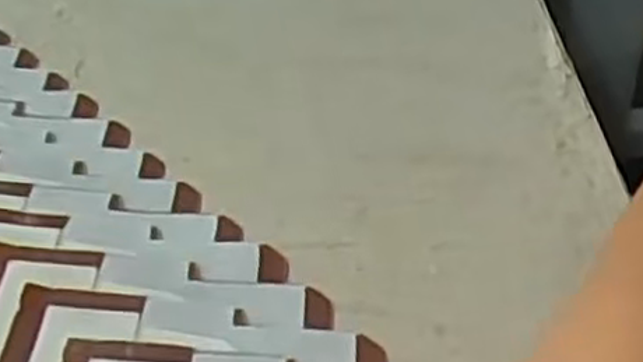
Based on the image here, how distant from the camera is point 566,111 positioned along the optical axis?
430mm

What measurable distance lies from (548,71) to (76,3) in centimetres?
23.9

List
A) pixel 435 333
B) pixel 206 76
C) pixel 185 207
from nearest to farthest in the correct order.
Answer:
pixel 435 333, pixel 185 207, pixel 206 76

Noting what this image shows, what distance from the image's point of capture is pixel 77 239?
0.376 m

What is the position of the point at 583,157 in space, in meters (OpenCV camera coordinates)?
(0.108, -0.010, 0.408)

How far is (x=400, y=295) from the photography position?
360 millimetres

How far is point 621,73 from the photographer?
149.0cm

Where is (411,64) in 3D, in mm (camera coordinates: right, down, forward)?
(43, -55, 468)

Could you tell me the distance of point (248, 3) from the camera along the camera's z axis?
50.4 cm

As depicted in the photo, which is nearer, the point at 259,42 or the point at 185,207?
the point at 185,207

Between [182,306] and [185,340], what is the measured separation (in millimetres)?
15

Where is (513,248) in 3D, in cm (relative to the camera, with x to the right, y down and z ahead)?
(7.2, 2.5, 37.3)

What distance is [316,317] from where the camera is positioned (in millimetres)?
353

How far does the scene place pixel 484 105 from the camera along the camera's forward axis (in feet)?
1.441

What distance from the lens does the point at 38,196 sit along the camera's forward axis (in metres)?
0.396

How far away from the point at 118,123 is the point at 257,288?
120 mm

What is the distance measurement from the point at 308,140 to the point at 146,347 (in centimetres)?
12.6

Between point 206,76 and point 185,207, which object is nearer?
point 185,207

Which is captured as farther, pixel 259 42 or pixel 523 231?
pixel 259 42

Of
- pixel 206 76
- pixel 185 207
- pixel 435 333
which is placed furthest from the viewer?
pixel 206 76

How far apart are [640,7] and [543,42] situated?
3.364 feet

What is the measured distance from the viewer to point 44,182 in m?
0.404

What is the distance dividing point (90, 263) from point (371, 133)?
133mm
